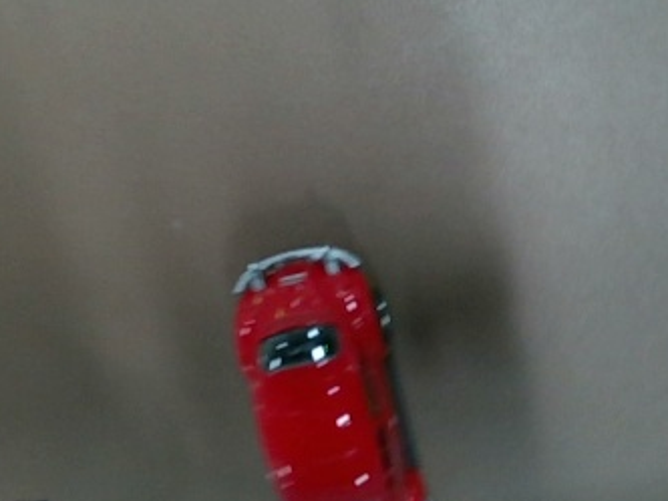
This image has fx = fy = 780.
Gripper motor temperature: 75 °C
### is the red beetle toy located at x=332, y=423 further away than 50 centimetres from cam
no

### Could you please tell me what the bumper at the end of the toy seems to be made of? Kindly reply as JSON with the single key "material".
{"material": "shiny silver metal or chrome-coated plastic"}

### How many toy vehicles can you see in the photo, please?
Just one

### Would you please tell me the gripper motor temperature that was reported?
75 °C

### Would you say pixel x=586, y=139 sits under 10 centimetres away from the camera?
no

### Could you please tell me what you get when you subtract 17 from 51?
It is 34

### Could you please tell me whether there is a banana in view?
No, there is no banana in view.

